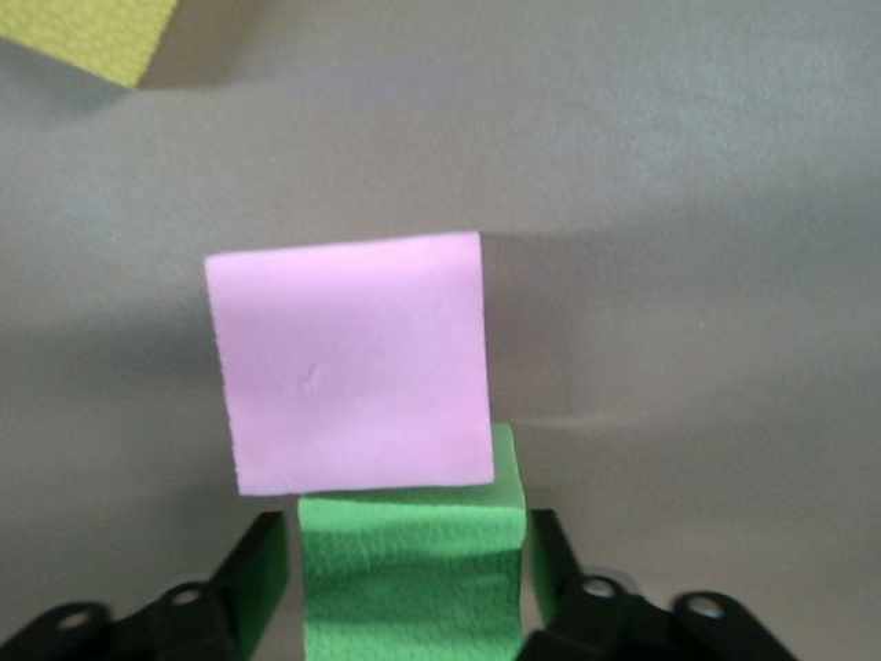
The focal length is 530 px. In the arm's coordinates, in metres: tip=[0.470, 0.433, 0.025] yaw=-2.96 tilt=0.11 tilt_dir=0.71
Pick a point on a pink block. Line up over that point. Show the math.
Pink block: pixel (353, 347)
Spot straight below the gripper: (408, 526)
Offset right in the picture ≈ -0.005 m
Offset up in the picture ≈ 0.065 m
Picture right, in the arm's axes = (cos(yaw), sin(yaw)) = (cos(-2.96), sin(-2.96)) = (-0.984, -0.181)
Picture up, in the arm's axes = (-sin(yaw), cos(yaw)) = (0.181, -0.984)
Move = offset right · picture right + offset up · picture up = -0.005 · (-0.984, -0.181) + 0.065 · (0.181, -0.984) = (0.017, -0.063) m
Target = tip + move = (0.470, 0.433) + (0.017, -0.063) = (0.487, 0.370) m
Distance to move = √(0.017² + (-0.063)²) = 0.065 m
Already lined up (within 0.02 m)? 0.065 ≥ 0.02, so no
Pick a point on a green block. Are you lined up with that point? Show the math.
Green block: pixel (415, 568)
Spot straight below the gripper: (408, 526)
Offset right in the picture ≈ 0.007 m
Offset up in the picture ≈ 0.010 m, after correcting for the viewing angle (in raw pixels, the point is below the landing spot)
Picture right, in the arm's axes = (cos(yaw), sin(yaw)) = (cos(-2.96), sin(-2.96)) = (-0.984, -0.181)
Picture up, in the arm's axes = (-sin(yaw), cos(yaw)) = (0.181, -0.984)
Move = offset right · picture right + offset up · picture up = 0.007 · (-0.984, -0.181) + 0.010 · (0.181, -0.984) = (-0.005, -0.011) m
Target = tip + move = (0.470, 0.433) + (-0.005, -0.011) = (0.465, 0.422) m
Distance to move = √((-0.005)² + (-0.011)²) = 0.012 m
Lined up (within 0.02 m)? 0.012 < 0.02, so yes
